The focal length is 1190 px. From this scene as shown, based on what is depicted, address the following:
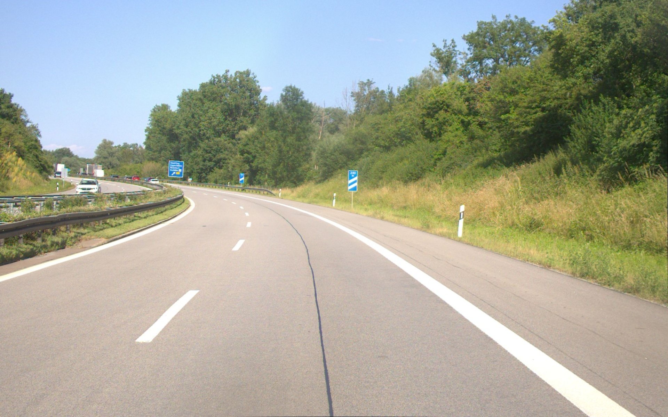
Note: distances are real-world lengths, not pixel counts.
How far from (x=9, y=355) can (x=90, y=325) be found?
2.27 m

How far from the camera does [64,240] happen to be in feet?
98.5

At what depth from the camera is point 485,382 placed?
372 inches

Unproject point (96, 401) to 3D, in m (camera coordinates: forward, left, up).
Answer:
(8.59, 1.69, -1.42)

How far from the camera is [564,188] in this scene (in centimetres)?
4396

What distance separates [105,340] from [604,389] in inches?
208

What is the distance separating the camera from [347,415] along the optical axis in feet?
26.6

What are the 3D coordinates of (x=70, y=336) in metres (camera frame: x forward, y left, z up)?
(12.44, 2.73, -1.37)

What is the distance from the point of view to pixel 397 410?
323 inches

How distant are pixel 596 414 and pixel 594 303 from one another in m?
7.90

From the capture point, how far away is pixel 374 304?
51.3ft

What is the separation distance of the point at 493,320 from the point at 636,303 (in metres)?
3.04

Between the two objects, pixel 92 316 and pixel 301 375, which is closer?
pixel 301 375

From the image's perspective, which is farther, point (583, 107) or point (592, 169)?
point (583, 107)

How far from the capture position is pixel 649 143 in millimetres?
37730

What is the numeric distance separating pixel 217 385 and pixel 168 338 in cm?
313

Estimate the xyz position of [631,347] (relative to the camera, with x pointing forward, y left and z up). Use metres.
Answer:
(11.55, -2.90, -1.38)

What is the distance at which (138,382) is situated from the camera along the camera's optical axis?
30.9 ft

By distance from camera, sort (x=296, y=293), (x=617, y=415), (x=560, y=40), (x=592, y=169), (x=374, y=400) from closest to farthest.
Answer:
(x=617, y=415) → (x=374, y=400) → (x=296, y=293) → (x=592, y=169) → (x=560, y=40)

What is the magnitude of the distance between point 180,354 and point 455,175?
64.3 metres

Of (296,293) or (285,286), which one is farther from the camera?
(285,286)

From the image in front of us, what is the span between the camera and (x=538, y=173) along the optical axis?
51356 mm

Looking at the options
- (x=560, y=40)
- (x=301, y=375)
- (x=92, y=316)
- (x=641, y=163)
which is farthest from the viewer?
(x=560, y=40)
